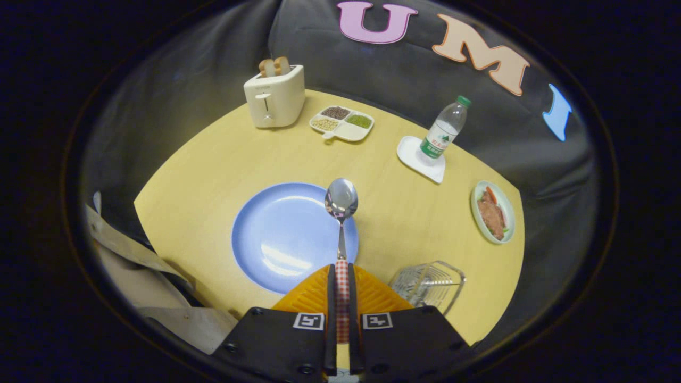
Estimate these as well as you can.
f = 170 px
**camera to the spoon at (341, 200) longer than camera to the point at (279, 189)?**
No.

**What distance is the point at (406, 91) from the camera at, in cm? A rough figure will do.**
47 centimetres.

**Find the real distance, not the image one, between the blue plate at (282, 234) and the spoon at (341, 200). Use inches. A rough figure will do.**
6 inches.

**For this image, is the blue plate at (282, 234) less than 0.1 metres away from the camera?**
No.

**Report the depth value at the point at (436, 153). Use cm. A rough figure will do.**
37 centimetres.

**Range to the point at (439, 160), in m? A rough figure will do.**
0.43 metres.

